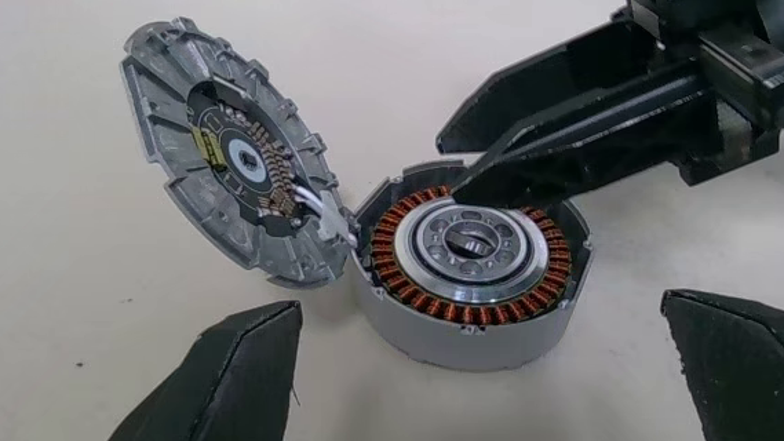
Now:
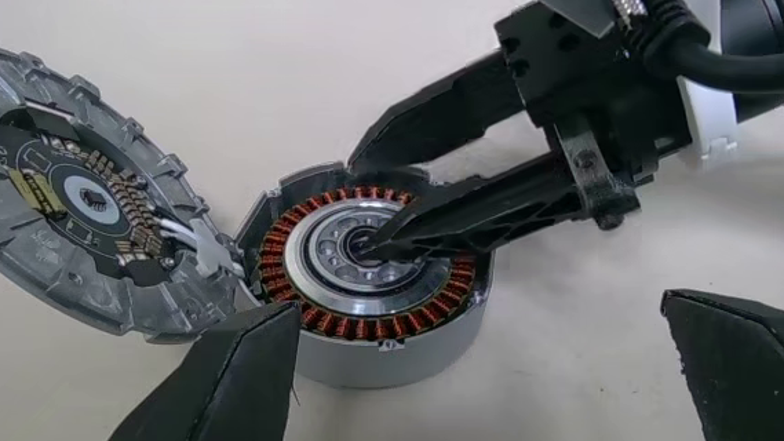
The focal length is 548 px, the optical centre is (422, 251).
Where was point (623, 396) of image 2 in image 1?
hidden
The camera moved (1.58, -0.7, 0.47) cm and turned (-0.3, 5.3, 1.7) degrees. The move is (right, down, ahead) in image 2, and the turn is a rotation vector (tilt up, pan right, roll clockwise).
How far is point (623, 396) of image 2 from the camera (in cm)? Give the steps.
Same point in image 1: hidden, so can't triangulate
Depth: about 19.1 cm
